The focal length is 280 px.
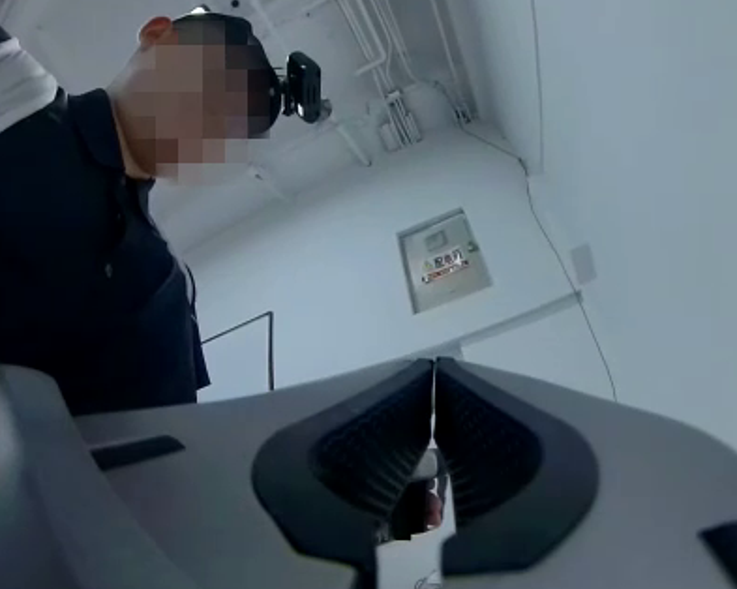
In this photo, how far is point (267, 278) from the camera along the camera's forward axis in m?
2.24

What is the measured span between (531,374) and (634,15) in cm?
137.0

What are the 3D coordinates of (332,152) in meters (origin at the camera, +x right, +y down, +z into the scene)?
(-0.321, -1.091, 2.091)

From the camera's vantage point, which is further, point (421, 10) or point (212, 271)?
point (212, 271)

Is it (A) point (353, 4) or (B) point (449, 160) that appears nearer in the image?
(A) point (353, 4)

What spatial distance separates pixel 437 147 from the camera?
6.087 feet

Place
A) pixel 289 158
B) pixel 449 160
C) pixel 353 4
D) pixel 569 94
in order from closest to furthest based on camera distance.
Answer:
pixel 569 94, pixel 353 4, pixel 449 160, pixel 289 158

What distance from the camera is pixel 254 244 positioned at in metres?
2.46

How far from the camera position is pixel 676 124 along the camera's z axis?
29.3cm

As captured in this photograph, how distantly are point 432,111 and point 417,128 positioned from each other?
175mm

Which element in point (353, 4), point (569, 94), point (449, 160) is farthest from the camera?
point (449, 160)

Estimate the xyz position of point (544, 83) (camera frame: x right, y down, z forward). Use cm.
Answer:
(64.1, -78.1, 73.4)

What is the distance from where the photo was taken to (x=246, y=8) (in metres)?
1.26

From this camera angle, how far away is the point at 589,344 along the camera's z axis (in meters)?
1.07

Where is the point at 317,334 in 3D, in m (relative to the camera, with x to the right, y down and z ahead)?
(-0.313, 0.251, 1.839)

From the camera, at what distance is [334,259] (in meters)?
1.97

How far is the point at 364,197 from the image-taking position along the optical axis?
6.655ft

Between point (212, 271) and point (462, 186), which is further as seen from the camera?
point (212, 271)

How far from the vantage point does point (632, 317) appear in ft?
2.82

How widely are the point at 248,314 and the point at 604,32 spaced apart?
2.50 m

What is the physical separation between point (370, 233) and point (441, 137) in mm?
924

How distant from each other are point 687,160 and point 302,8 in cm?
201.4

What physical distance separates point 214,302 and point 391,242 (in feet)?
5.53
